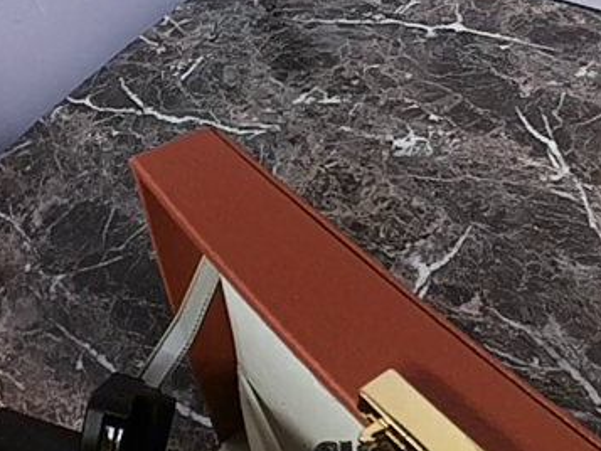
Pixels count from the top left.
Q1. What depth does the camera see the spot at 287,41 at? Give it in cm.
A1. around 57.2 centimetres

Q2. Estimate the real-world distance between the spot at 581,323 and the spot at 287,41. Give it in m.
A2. around 0.402 metres

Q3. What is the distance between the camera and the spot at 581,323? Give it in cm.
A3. around 31.6 centimetres

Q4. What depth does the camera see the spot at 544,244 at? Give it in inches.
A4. around 14.0 inches

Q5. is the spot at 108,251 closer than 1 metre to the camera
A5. yes

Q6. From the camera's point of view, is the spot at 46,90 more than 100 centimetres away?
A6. no

